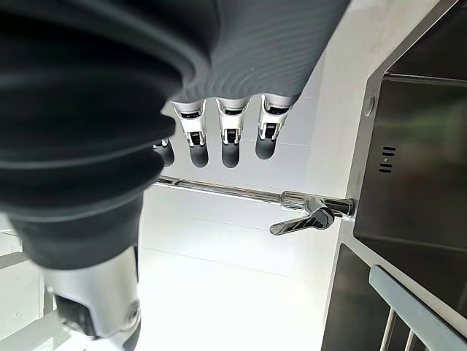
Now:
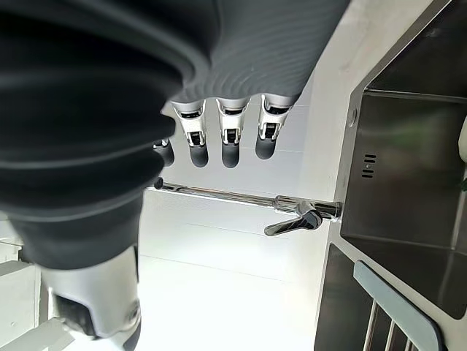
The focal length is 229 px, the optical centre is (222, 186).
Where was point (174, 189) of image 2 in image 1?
[173, 183]
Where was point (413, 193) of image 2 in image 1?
[434, 190]
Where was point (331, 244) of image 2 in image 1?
[342, 244]
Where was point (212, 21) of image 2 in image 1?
on the gripper
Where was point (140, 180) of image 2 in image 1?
on the gripper
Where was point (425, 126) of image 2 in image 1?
[450, 116]
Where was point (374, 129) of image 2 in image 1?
[394, 118]
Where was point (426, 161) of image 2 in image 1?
[450, 156]
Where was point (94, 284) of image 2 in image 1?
on the gripper
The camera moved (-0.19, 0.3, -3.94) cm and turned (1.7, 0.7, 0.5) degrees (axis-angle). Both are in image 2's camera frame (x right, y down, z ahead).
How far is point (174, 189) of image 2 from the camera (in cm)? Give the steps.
Same point in image 1: (173, 183)
Lens distortion: small
With the camera's turn undone = (173, 183) rotated by (-1.7, -0.7, -0.5) degrees = (170, 190)
Disparity in x = 170 - 174 = -4 px, too small to triangulate
Depth by eye ≈ 53.0 cm
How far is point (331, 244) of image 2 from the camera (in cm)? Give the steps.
Same point in image 1: (342, 244)
Lens distortion: small
With the camera's turn undone = (342, 244) rotated by (-1.7, -0.7, -0.5) degrees = (340, 250)
Disparity in x = 340 - 331 = 9 px, too small to triangulate
Depth by eye ≈ 54.0 cm
